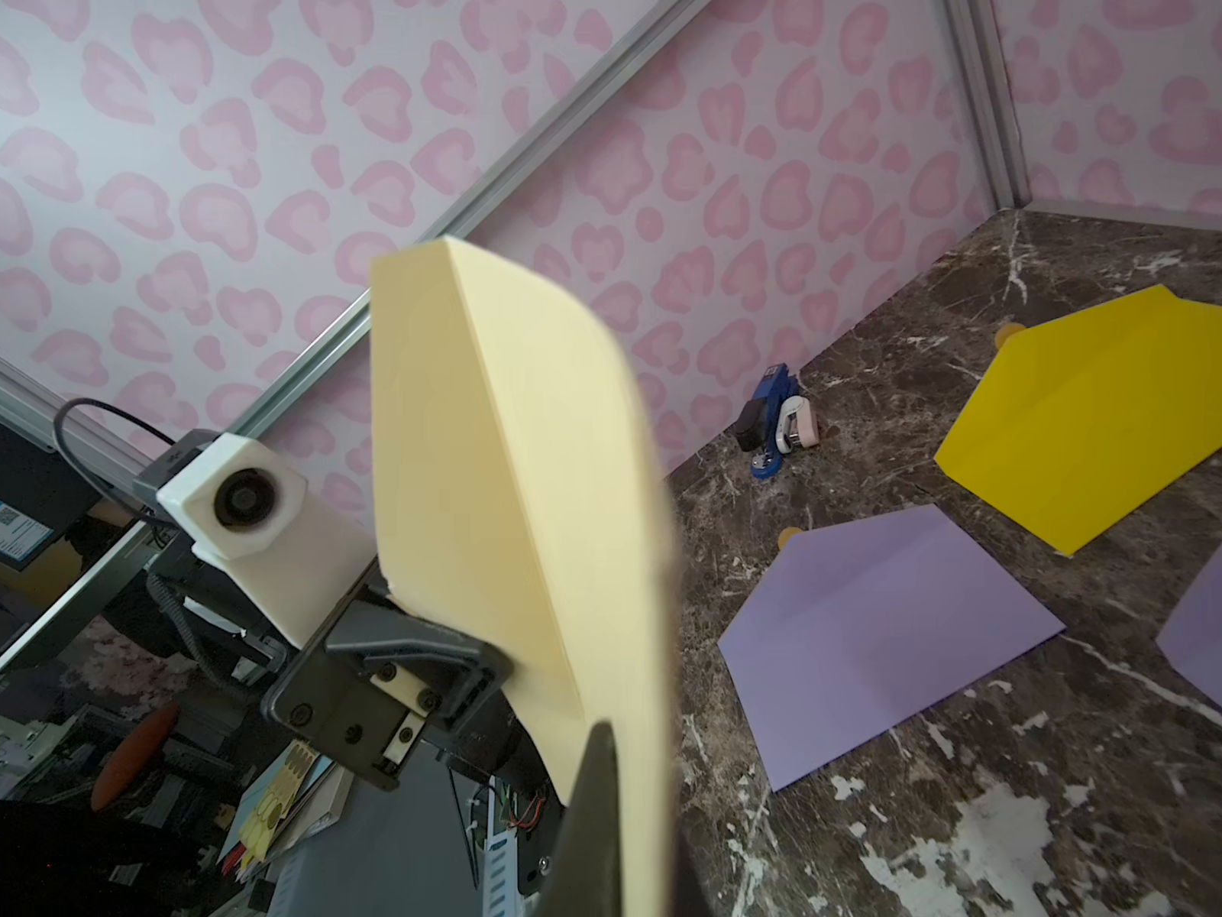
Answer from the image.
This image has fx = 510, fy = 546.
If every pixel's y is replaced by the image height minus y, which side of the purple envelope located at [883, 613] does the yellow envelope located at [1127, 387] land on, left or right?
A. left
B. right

B.

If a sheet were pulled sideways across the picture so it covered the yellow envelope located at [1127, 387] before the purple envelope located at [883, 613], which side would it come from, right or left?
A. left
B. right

B.

